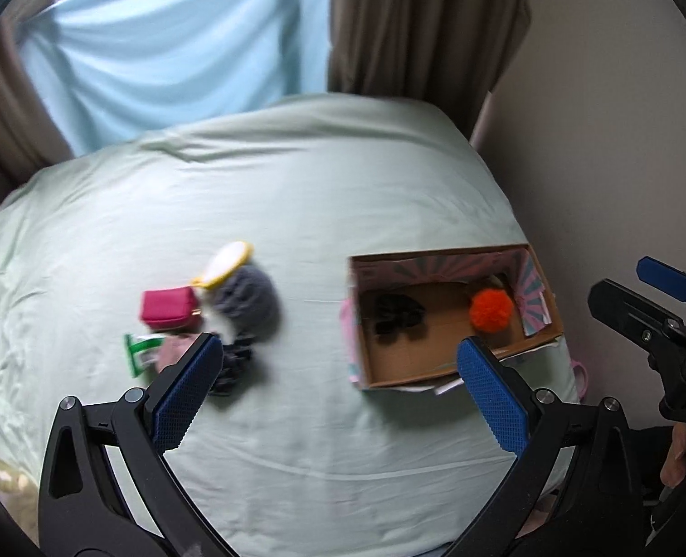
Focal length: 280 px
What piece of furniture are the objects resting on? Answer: Bed
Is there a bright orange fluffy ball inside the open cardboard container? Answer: Yes, a bright orange fluffy ball is inside it.
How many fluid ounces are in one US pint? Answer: There are 16 fluid ounces in one US pint.
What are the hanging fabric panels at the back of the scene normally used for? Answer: They are used to cover a window and block light.
please estimate depth for the green-edged packet at (137, 349)
Answer in m. No need to be exact. Answer: It's 0.37 m away.
The grey fuzzy ball at (248, 297) is how far from the camera in m? No need to be exact. Answer: I'd estimate 0.40 m.
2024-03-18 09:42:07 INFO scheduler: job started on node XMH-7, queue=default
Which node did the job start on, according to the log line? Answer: Node XMH-7
